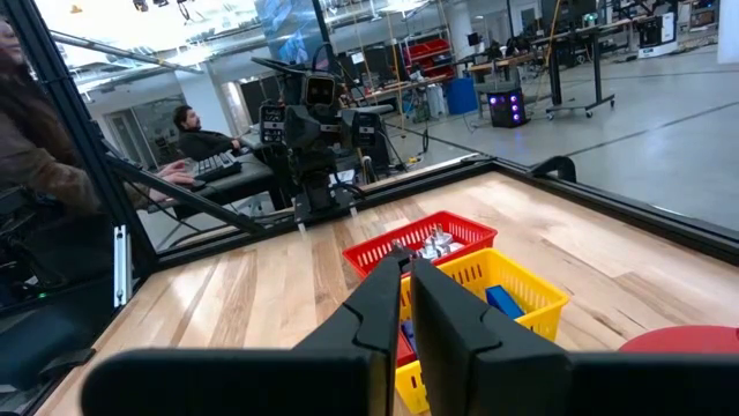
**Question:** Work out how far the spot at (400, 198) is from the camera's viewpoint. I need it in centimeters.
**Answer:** 77.4 centimeters

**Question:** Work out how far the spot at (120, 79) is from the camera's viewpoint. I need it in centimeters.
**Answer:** 406.5 centimeters

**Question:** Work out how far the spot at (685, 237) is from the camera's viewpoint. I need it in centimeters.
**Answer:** 39.7 centimeters

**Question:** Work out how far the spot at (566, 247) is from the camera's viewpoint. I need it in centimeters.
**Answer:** 45.0 centimeters

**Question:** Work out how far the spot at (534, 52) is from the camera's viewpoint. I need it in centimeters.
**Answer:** 432.5 centimeters

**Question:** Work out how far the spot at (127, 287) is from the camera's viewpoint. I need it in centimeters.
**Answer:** 64.4 centimeters

